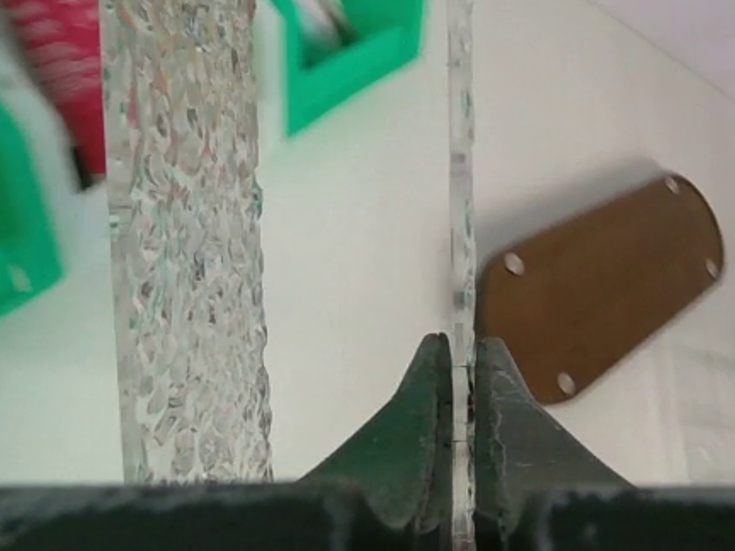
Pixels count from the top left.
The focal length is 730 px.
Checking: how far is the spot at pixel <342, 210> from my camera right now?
0.405 m
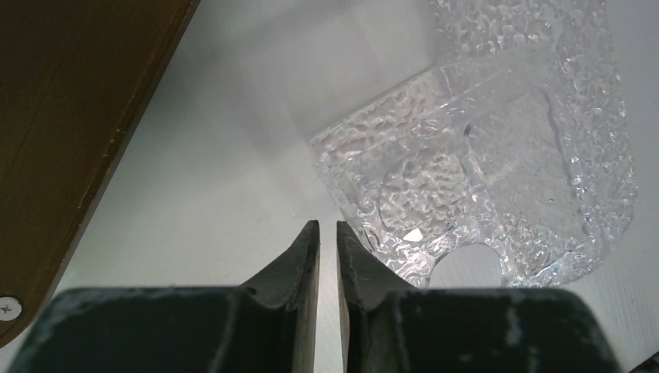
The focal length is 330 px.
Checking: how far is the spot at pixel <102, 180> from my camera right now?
0.147 m
